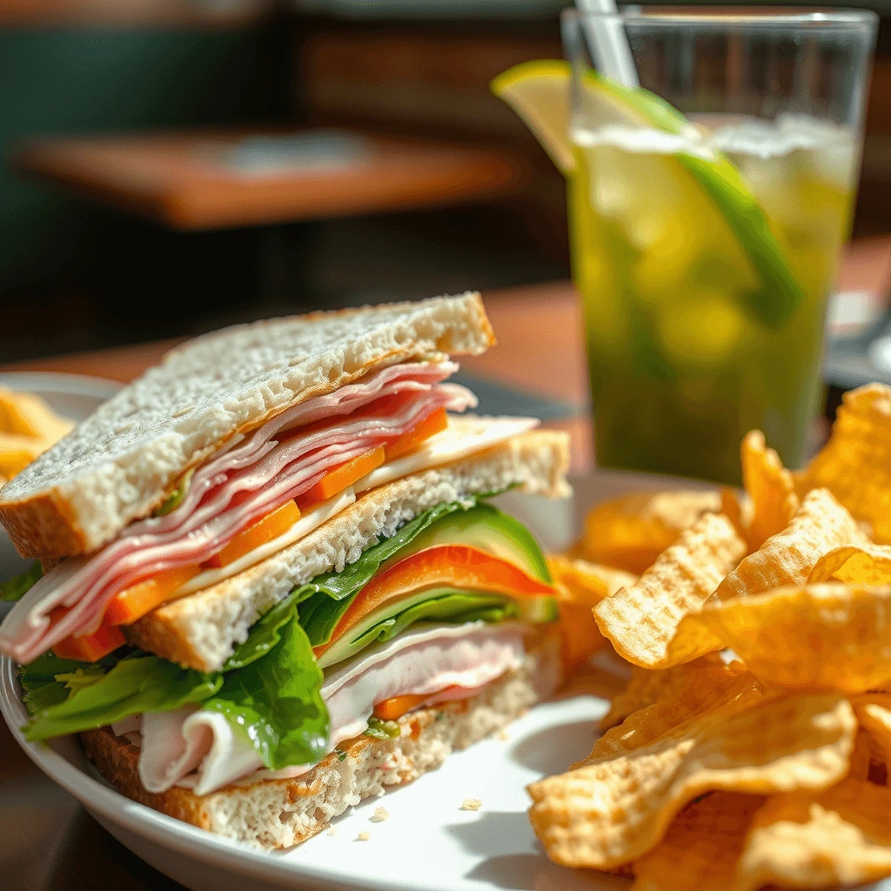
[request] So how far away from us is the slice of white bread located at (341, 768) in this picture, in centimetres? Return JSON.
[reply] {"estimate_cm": 39.6}
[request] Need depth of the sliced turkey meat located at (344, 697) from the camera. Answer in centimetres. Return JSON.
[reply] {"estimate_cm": 40.6}
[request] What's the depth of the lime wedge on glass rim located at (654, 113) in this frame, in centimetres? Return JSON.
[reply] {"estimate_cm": 48.4}
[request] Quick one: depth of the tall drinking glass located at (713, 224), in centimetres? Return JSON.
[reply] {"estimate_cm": 49.5}
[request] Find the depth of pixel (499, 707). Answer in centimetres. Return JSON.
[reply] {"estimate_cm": 44.2}
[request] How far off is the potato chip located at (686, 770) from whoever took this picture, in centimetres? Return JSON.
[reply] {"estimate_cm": 33.5}
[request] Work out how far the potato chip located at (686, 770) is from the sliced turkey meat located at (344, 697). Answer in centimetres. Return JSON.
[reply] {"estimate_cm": 10.0}
